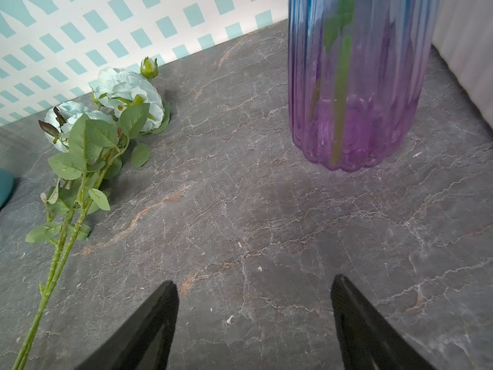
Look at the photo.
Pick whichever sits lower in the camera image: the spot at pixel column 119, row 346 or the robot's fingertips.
the spot at pixel column 119, row 346
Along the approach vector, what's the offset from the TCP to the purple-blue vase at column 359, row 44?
3 inches
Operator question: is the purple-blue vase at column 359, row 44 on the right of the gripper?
yes
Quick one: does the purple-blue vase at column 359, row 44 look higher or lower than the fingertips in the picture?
higher
